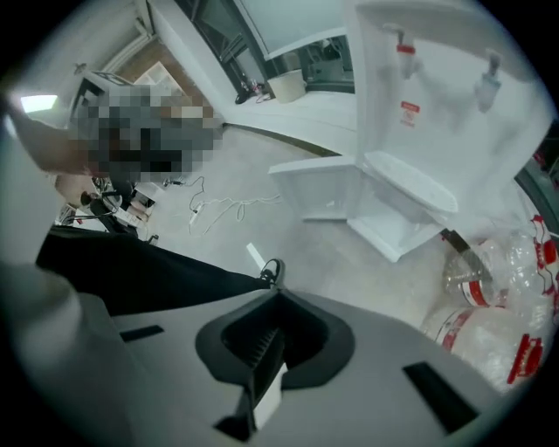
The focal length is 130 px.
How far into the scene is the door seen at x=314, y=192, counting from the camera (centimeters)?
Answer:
49.9 centimetres.
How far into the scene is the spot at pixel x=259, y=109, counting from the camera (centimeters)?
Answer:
104.9 centimetres.
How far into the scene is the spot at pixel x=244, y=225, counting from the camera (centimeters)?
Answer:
91.9 centimetres.
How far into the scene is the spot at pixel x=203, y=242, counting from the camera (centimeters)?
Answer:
100.6 centimetres.
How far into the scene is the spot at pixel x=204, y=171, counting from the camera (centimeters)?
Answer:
159.1 centimetres.
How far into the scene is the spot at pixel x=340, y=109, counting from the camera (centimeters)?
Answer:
50.4 centimetres.
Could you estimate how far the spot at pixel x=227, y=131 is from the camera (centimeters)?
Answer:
203.7 centimetres.
